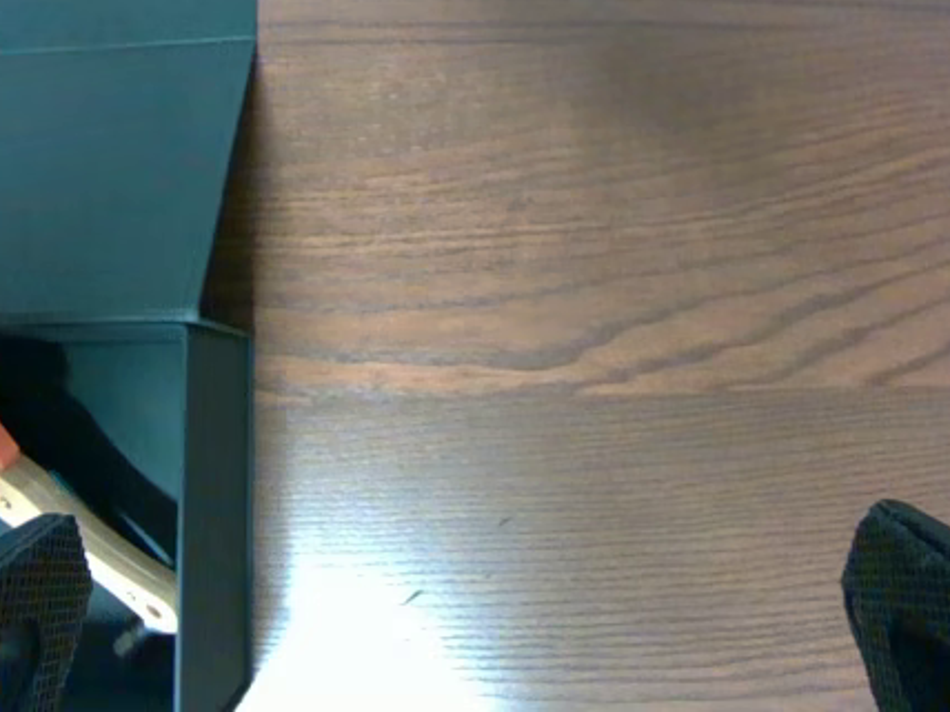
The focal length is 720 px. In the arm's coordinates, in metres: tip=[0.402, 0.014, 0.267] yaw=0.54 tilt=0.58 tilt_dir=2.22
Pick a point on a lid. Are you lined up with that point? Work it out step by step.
Lid: at (25, 209)
Going straight down, the gripper lands at: (461, 457)
Gap right in the image: about -0.209 m
Gap up in the image: about 0.117 m
Image right, in the arm's axes = (cos(yaw), sin(yaw)) = (cos(0.54), sin(0.54)) = (0.858, 0.514)
Image up, in the arm's axes = (-sin(yaw), cos(yaw)) = (-0.514, 0.858)
Move = gap right * image right + gap up * image up = -0.209 * (0.858, 0.514) + 0.117 * (-0.514, 0.858) = (-0.239, -0.007) m
New position = tip + move = (0.402, 0.014) + (-0.239, -0.007) = (0.163, 0.007) m
Distance to move = sqrt((-0.239)^2 + (-0.007)^2) = 0.239 m
Lined up (within 0.02 m)? 0.239 >= 0.02, so no
